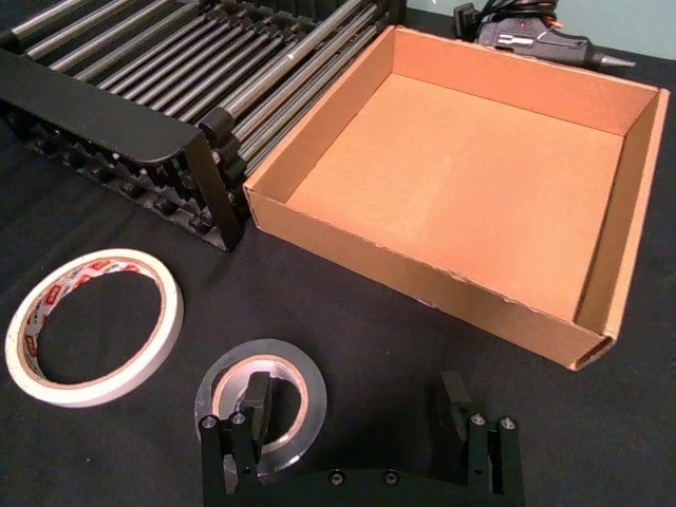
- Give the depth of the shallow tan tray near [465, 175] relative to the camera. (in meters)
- 0.29 m.
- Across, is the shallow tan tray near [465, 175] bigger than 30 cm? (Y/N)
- N.
